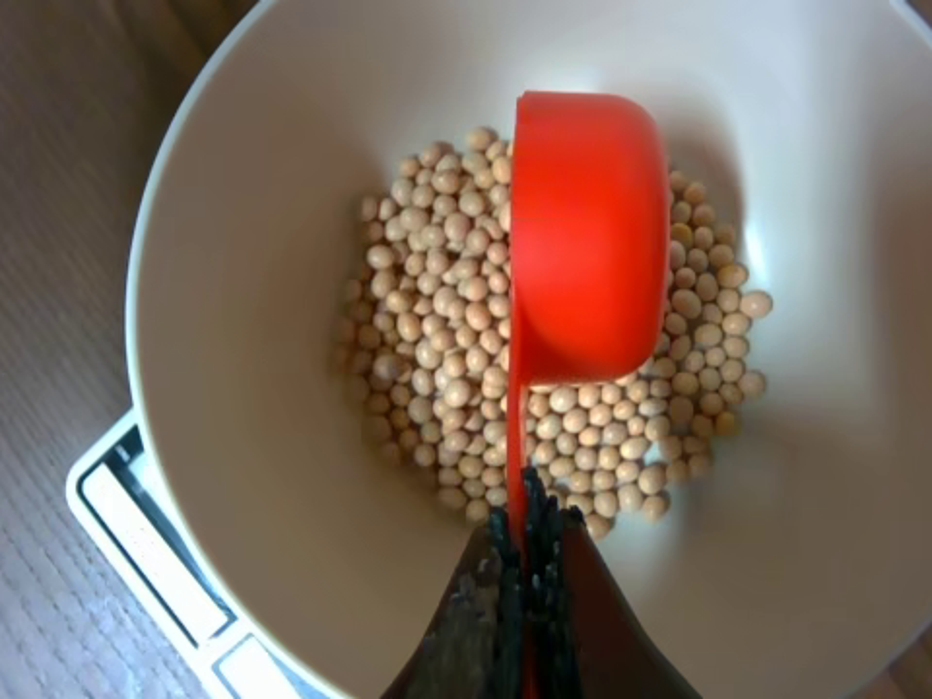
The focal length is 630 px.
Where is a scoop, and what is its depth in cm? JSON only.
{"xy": [587, 241], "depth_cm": 11.1}
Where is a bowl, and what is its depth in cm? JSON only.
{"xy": [808, 556], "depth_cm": 13.6}
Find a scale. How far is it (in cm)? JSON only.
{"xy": [121, 505], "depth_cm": 20.0}
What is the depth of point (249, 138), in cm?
13.2
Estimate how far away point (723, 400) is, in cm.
17.3
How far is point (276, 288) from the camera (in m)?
0.151
